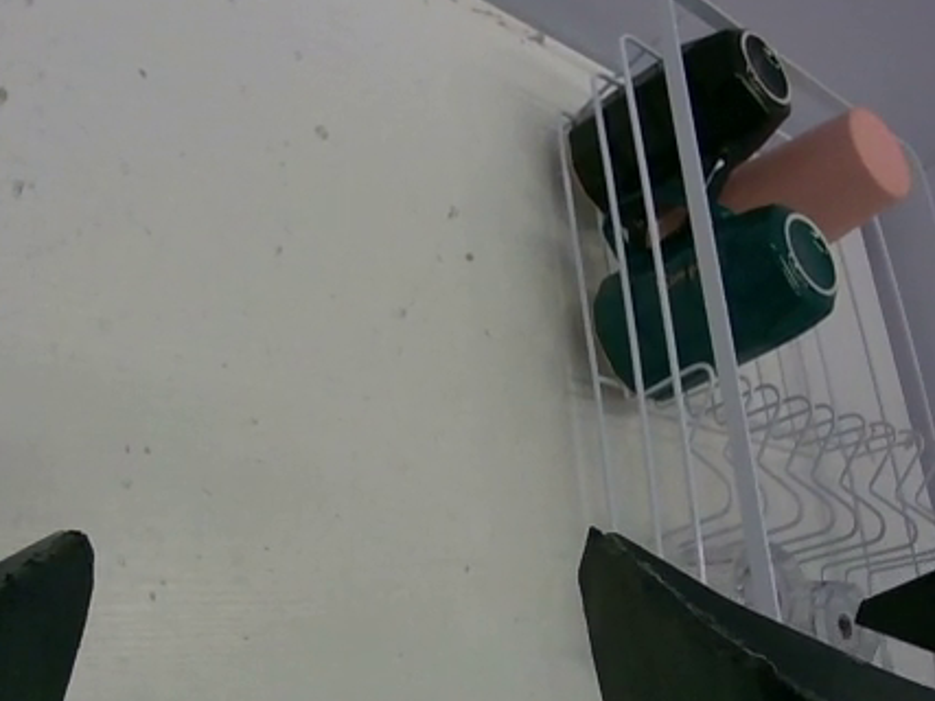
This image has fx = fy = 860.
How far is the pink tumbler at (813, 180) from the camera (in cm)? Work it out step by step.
True span ≈ 6.6 cm
Opposite edges: (792, 138), (841, 236)
Apparent span = √((841 − 792)² + (236 − 138)²) = 110 px
Depth = focal length × true span / apparent span = 860 × 6.6 / 110 = 51.6 cm
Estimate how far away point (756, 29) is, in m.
0.638
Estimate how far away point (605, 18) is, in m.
0.618
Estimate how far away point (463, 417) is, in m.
0.452
